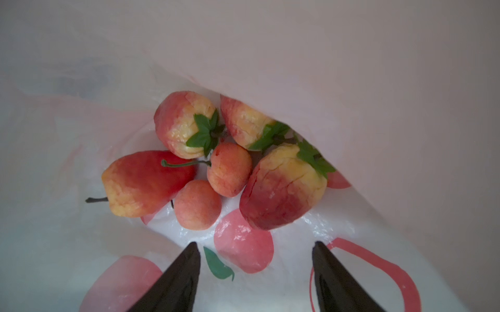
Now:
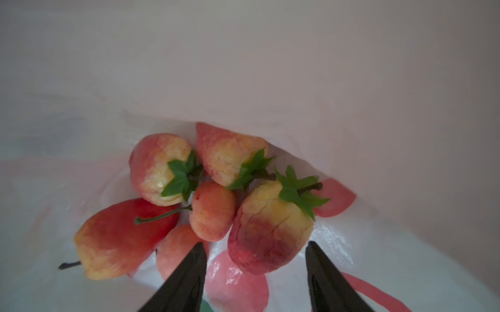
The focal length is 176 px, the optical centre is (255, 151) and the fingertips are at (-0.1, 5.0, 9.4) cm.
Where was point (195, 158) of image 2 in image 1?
[217, 118]
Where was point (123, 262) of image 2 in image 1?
[145, 202]
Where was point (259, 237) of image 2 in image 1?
[273, 191]
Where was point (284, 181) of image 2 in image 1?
[301, 146]
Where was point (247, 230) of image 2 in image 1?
[263, 184]
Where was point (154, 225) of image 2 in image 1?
[173, 175]
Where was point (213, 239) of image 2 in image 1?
[227, 194]
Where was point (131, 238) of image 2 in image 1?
[153, 182]
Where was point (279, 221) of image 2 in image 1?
[294, 178]
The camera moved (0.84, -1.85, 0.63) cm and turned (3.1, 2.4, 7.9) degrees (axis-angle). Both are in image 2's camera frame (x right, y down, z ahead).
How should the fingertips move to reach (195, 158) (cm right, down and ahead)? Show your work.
Match in image 1: (217, 118)
Lens distortion: small, but non-square pixels can throw off triangulation
Estimated depth ~ 13.8 cm
Right of the camera = (x - centre x) * depth / focal length = (195 - 255) * 13.8 / 176 = -4.7 cm
Down from the camera = (y - centre y) * depth / focal length = (158 - 151) * 13.8 / 176 = 0.5 cm
Offset = (right, down, depth) - fingertips = (-4.7, 0.5, 13.8) - (-0.1, 5.0, 9.4) = (-4.6, -4.5, 4.4) cm
Is that point where the fingertips would close? no
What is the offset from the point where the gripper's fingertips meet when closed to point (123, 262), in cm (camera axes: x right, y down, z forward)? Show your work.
Match in image 1: (145, 202)
Lens distortion: small
Without the rotation = (145, 202) rotated by (-3.1, -2.4, -7.9) degrees = (141, 230)
Disparity in y = 230 - 262 = -32 px
Pixels from centre = 230 - 151 = 79 px
Depth = (focal length * move down - pixels from centre * move ahead) / disparity = (176 * (-1.85) - 79 * 0.63) / (-32) = (-325.6 - 49.77) / (-32) = -375.37 / (-32) = 11.7 cm
Right of the camera ~ -8.8 cm
Down from the camera ~ 6.9 cm
Offset = (right, down, depth) - fingertips = (-8.8, 6.9, 11.7) - (-0.1, 5.0, 9.4) = (-8.7, 1.9, 2.3) cm
Is that point where the fingertips would close? no
